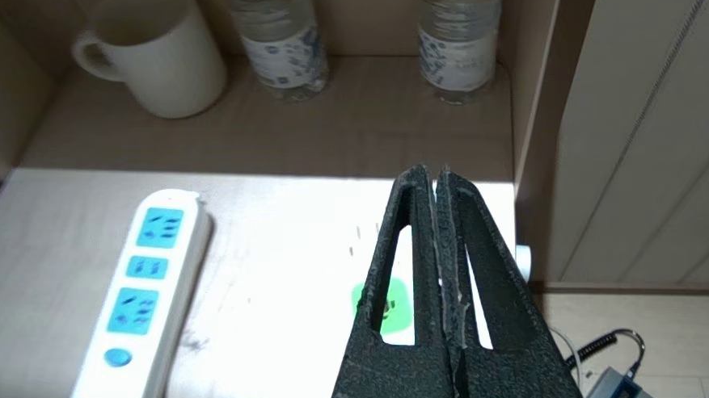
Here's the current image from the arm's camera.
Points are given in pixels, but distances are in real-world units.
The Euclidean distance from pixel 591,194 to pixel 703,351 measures 59cm.
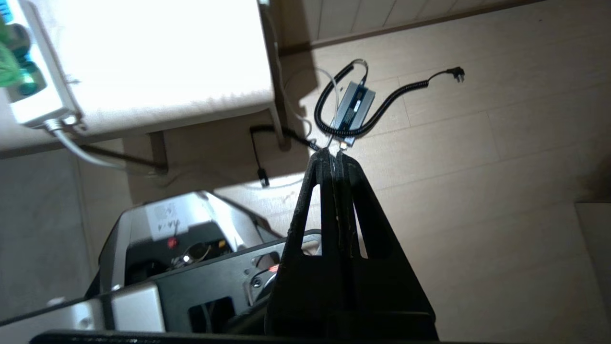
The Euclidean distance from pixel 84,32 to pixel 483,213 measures 130cm.
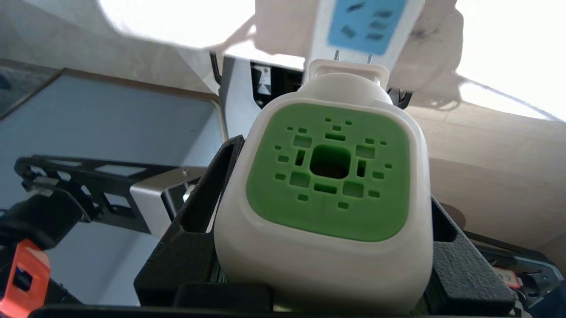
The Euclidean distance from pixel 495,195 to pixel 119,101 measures 185cm.
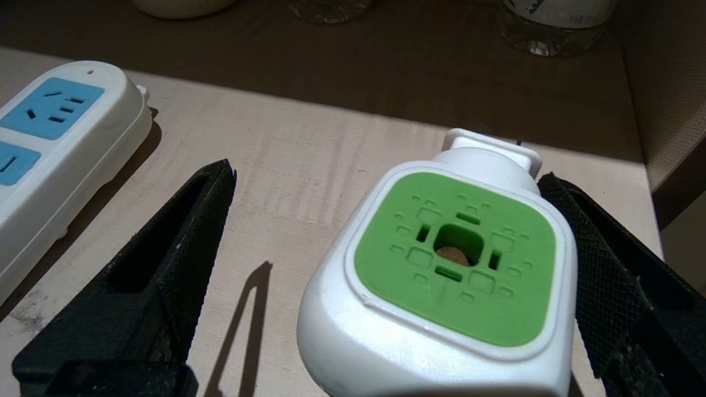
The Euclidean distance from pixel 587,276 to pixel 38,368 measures 10cm.
